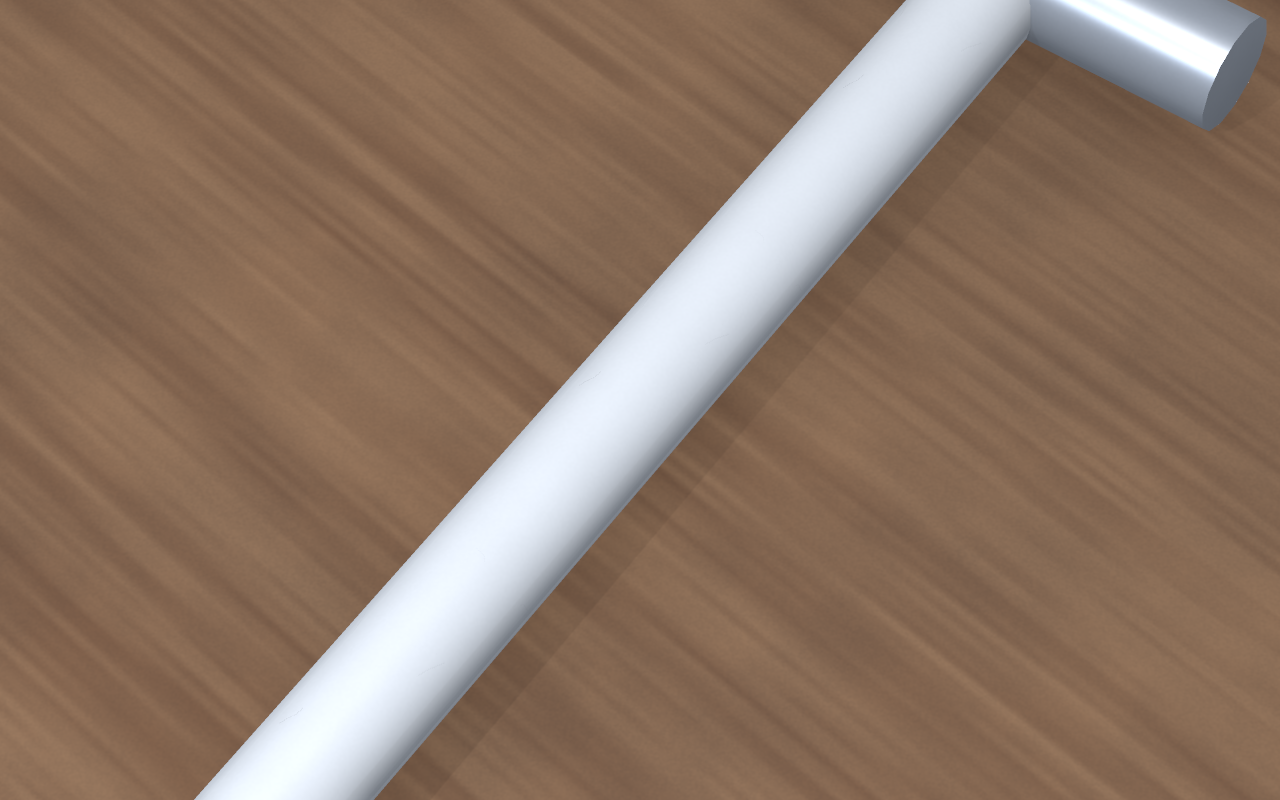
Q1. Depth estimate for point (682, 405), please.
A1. 69.9 cm

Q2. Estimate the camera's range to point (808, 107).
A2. 76.8 cm

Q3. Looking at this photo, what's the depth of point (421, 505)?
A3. 70.9 cm

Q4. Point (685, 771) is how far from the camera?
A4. 67.2 cm

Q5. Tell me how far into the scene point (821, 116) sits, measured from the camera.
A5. 73.5 cm

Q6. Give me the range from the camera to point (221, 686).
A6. 68.5 cm

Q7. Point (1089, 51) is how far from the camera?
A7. 75.7 cm

